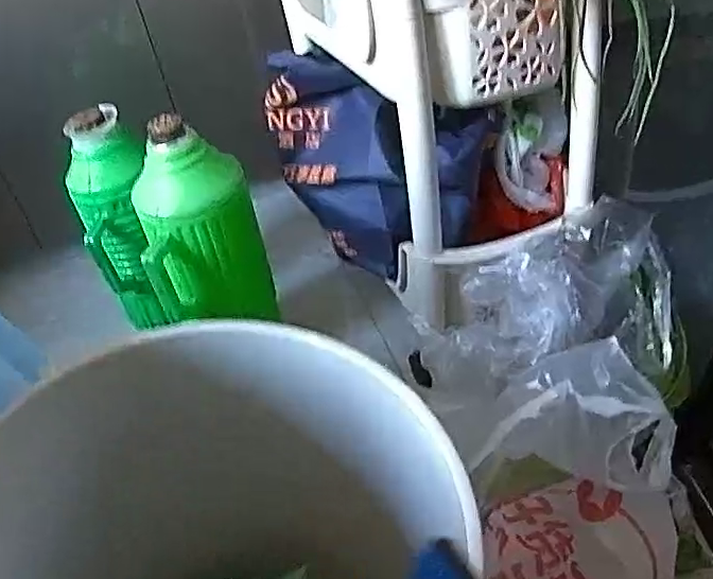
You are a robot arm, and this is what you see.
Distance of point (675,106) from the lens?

About 54.5 cm

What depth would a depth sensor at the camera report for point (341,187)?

About 73.9 cm

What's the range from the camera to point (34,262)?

About 108.0 cm

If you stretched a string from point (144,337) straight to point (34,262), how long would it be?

About 96.8 cm

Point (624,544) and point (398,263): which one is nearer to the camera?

Point (624,544)

